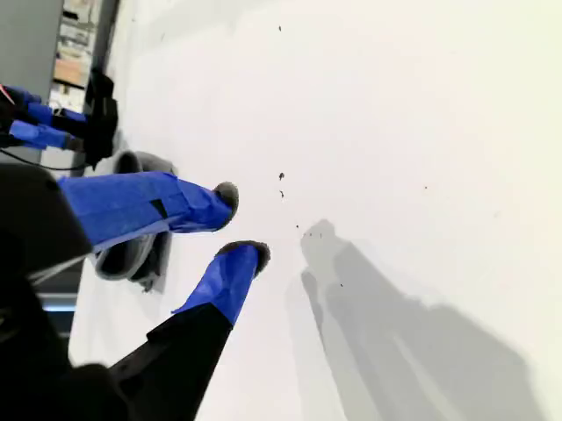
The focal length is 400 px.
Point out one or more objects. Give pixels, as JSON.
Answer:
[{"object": "towel", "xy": [124, 258]}]

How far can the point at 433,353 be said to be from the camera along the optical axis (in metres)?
0.114

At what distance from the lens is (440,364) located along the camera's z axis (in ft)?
0.366

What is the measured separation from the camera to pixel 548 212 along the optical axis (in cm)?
9.6
